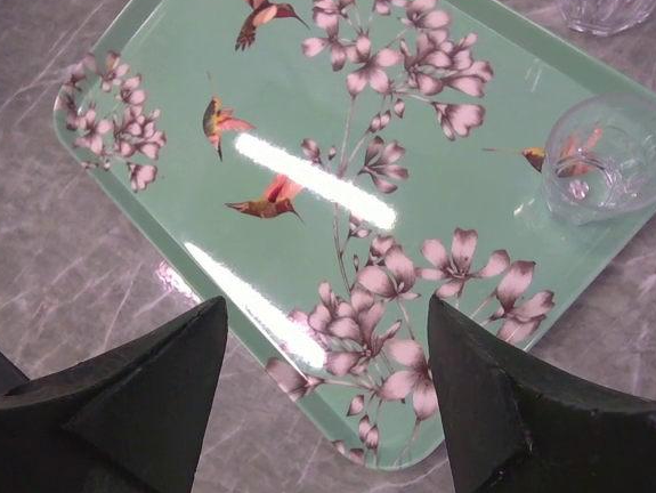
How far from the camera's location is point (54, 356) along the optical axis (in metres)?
0.402

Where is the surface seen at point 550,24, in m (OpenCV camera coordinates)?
(0.161, -0.161, 0.321)

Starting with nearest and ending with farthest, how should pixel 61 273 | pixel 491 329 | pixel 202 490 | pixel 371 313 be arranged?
pixel 491 329 → pixel 371 313 → pixel 202 490 → pixel 61 273

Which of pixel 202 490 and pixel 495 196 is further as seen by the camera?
pixel 202 490

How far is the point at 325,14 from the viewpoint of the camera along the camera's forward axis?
0.372 m

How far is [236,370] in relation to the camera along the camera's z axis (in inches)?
13.69

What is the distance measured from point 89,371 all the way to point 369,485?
10.64 inches

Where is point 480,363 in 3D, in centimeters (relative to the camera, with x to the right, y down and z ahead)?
(3.1, 2.4, 8.9)

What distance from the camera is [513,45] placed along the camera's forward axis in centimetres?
32.2

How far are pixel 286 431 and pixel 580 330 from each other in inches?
8.45

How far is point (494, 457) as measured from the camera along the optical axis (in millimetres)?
80

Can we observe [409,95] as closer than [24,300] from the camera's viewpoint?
Yes

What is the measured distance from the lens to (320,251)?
338 mm

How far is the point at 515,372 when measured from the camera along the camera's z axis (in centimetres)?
8.3

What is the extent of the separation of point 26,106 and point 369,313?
41.2 centimetres

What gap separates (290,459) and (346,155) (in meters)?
0.229

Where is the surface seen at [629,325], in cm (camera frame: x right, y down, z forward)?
(19.0, 5.0, 27.4)

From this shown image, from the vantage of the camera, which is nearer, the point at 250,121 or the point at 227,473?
the point at 227,473

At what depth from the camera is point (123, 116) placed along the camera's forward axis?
418mm

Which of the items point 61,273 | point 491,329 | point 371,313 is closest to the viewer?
point 491,329

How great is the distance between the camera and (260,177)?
364 mm
